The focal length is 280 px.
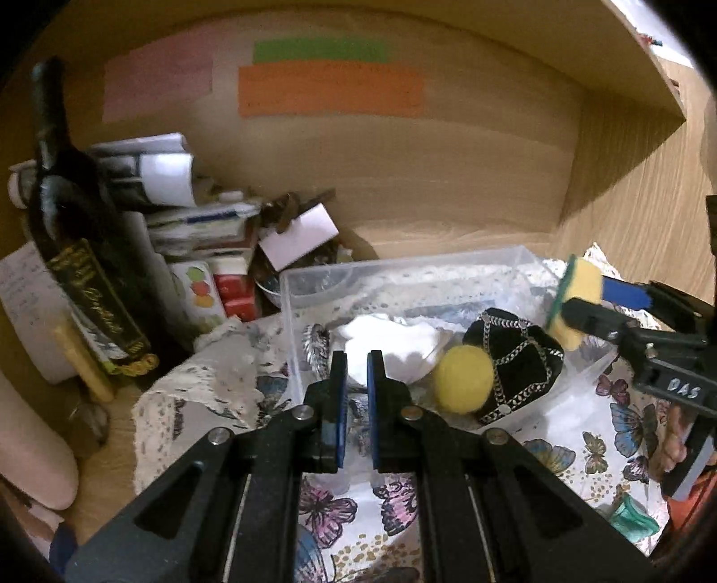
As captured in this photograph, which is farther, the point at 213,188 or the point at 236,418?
the point at 213,188

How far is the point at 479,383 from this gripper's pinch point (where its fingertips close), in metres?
0.089

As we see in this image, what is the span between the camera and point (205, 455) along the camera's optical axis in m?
0.055

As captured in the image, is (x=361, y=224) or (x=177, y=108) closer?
(x=177, y=108)

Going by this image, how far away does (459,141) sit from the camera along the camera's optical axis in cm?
30.1

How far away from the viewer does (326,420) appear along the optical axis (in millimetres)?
79

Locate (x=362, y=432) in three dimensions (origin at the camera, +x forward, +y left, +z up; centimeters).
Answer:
(16.0, -0.3, -9.1)

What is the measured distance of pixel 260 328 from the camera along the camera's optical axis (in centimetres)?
21.6

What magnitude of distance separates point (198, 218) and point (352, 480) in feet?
0.727

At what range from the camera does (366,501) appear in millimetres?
140

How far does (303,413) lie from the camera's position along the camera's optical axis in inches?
3.09

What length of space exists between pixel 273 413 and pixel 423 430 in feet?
0.508

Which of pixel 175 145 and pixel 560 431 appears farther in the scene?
pixel 560 431

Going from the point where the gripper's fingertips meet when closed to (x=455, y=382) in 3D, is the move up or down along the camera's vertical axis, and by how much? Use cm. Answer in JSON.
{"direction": "down", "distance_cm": 2.5}

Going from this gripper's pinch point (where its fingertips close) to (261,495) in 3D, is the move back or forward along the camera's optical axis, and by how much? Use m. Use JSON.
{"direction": "back", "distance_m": 0.086}

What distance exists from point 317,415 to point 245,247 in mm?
176

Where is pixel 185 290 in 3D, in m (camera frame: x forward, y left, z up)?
(0.205, 0.150, 0.000)

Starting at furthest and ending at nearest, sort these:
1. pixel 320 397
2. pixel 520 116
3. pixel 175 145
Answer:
pixel 520 116, pixel 175 145, pixel 320 397

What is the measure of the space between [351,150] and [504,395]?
11.26 inches

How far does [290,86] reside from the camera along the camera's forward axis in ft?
0.735

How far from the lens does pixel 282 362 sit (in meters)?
0.223

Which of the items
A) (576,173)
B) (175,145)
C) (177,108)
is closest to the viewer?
(175,145)

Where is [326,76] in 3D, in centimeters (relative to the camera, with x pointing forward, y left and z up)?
(22.6, 3.4, 22.5)

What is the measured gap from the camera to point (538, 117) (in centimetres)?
28.8

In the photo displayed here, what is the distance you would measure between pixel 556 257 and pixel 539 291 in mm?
271

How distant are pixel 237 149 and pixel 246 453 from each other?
29.0 cm

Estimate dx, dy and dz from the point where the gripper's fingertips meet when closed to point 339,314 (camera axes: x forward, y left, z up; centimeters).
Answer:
(13.7, 1.9, 1.1)
